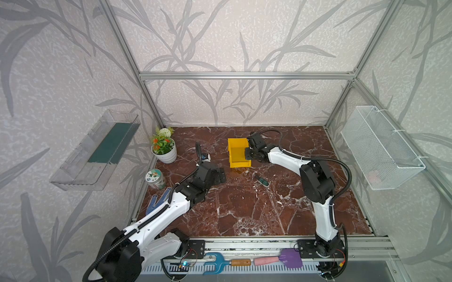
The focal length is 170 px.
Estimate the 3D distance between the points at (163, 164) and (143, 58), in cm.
58.7
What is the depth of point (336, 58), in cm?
91.4
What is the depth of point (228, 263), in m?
0.70
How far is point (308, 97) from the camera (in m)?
1.11
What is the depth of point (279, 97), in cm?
110.4
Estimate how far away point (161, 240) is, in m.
0.58
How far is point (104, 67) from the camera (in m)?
0.75
